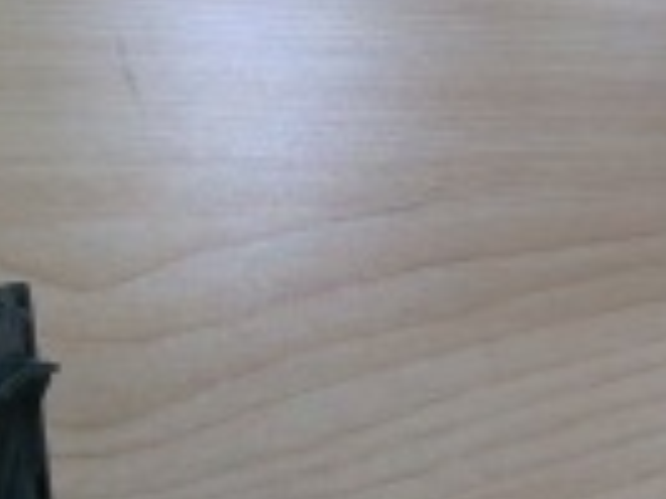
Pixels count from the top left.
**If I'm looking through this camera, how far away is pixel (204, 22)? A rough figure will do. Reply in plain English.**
0.21 metres from the camera.

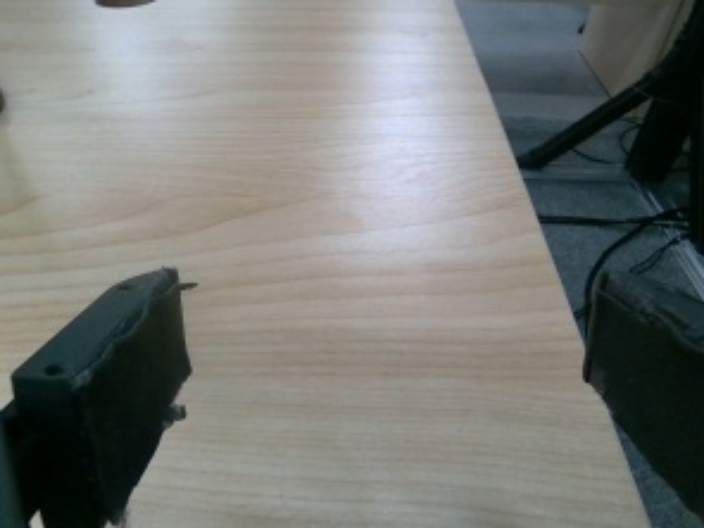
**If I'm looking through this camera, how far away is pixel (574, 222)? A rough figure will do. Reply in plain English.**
1.25 metres from the camera.

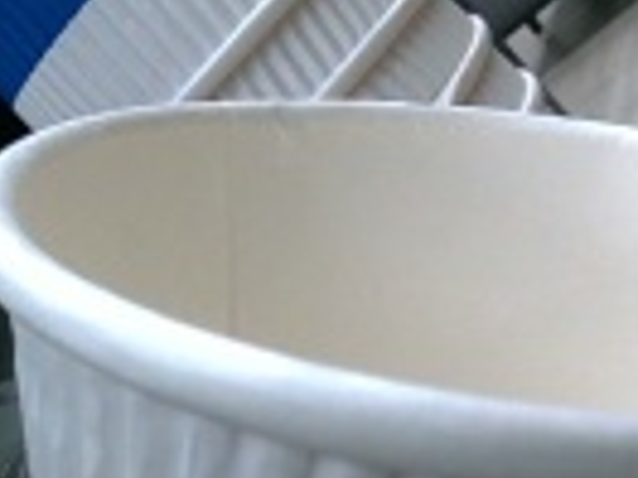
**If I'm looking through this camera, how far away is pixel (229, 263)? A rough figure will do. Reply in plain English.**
0.09 metres from the camera.

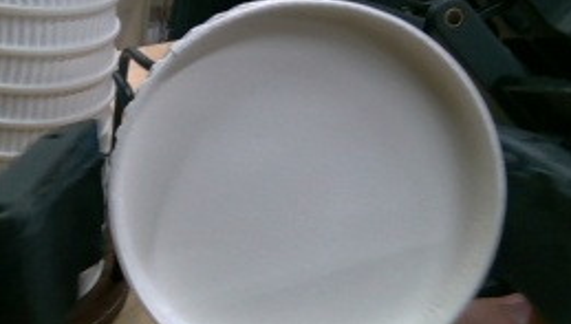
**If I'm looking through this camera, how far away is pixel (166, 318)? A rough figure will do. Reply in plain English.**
0.08 metres from the camera.

